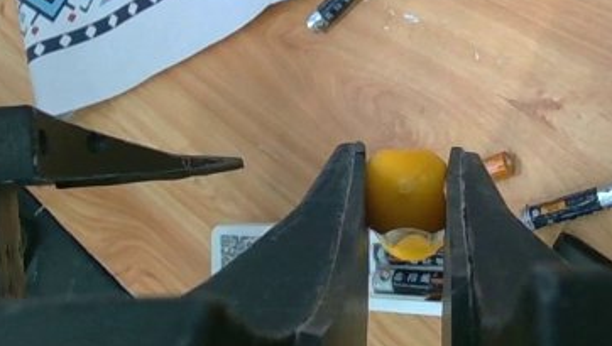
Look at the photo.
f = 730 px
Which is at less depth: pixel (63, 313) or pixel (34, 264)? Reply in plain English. It's pixel (63, 313).
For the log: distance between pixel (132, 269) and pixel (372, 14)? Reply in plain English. I get 20.6 centimetres.
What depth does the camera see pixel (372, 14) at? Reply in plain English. 33.6 centimetres or so.
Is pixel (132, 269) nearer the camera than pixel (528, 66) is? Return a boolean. False
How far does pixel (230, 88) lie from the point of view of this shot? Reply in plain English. 39.1 centimetres from the camera.
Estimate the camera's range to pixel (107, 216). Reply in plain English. Roughly 44.9 centimetres from the viewpoint.
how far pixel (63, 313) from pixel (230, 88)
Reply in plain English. Close to 35.8 centimetres.
